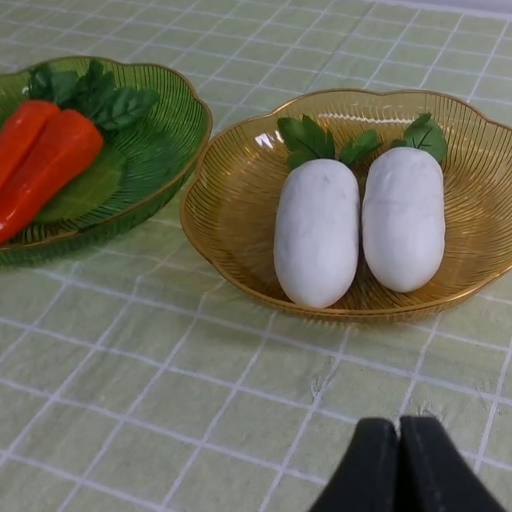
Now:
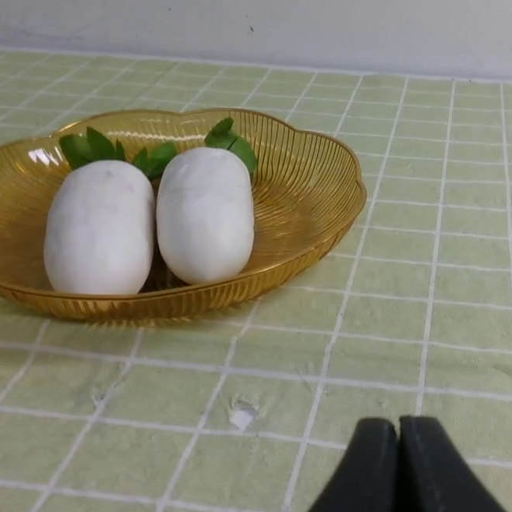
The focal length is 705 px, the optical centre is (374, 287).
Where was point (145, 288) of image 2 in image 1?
[352, 290]
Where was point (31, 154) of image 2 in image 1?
[257, 139]
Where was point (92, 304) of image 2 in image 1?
[313, 310]
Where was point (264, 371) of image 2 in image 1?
[447, 382]
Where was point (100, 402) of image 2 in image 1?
[317, 394]
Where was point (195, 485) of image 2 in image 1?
hidden
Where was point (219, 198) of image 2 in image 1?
[419, 214]
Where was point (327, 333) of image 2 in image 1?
[503, 350]
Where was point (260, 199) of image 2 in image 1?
[448, 189]
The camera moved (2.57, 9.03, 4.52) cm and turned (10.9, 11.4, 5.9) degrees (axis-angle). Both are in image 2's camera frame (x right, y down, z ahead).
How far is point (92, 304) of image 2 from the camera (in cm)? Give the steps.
In image 1: (313, 310)
Lens distortion: small
Without the rotation = (313, 310) rotated by (-10.9, -11.4, -5.9) degrees = (174, 465)
Parallax in y = 465 - 304 = 161 px
Pixels from centre = 465 - 287 = 178 px
Depth = (focal length * move down - pixels from centre * move ahead) / parallax = (705 * 9.03 - 178 * 4.52) / 161 = (6366.15 - 804.56) / 161 = 5561.59 / 161 = 34.5 cm
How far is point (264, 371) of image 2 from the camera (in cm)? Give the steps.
In image 1: (447, 382)
Lens distortion: small
Without the rotation = (447, 382) rotated by (-10.9, -11.4, -5.9) degrees = (323, 523)
Parallax in y = 523 - 371 = 152 px
Pixels from centre = 523 - 287 = 236 px
Depth = (focal length * move down - pixels from centre * move ahead) / parallax = (705 * 9.03 - 236 * 4.52) / 152 = (6366.15 - 1066.72) / 152 = 5299.43 / 152 = 34.9 cm
